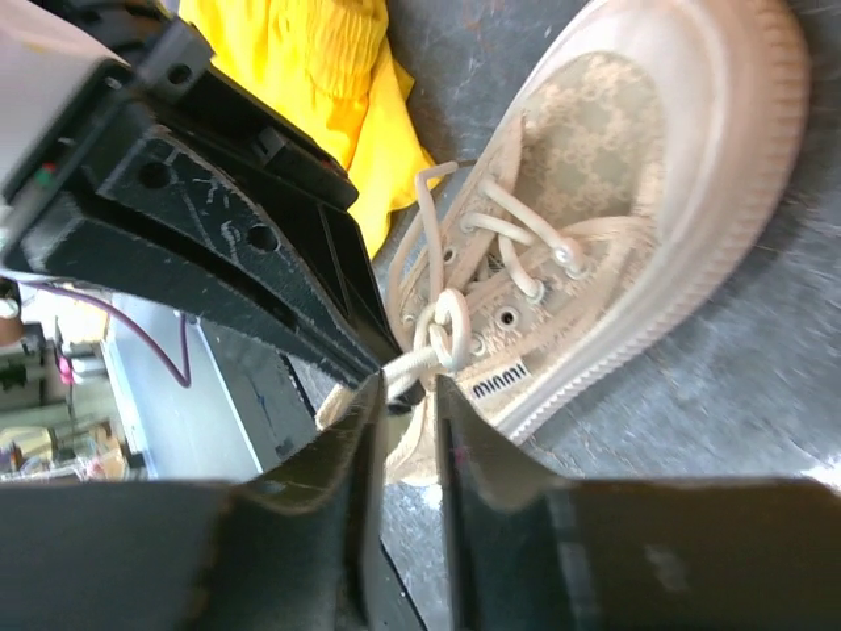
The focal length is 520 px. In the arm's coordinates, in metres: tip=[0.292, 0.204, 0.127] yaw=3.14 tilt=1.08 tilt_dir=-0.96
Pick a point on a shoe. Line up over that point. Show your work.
Shoe: pixel (628, 178)
Where the gripper would land: (529, 366)
Offset right in the image ≈ 0.029 m
Offset up in the image ≈ 0.066 m
Image right, in the arm's axes = (cos(yaw), sin(yaw)) = (cos(3.14), sin(3.14)) = (-1.000, 0.002)
Image up, in the arm's axes = (-sin(yaw), cos(yaw)) = (-0.002, -1.000)
Move = offset right × image right + offset up × image up = 0.029 × (-1.000, 0.002) + 0.066 × (-0.002, -1.000) = (-0.029, -0.066) m
Target = tip + move = (0.292, 0.204) + (-0.029, -0.066) = (0.263, 0.138) m
Length of the move = √((-0.029)² + (-0.066)²) = 0.072 m
Lined up already (within 0.02 m)? 0.072 ≥ 0.02, so no
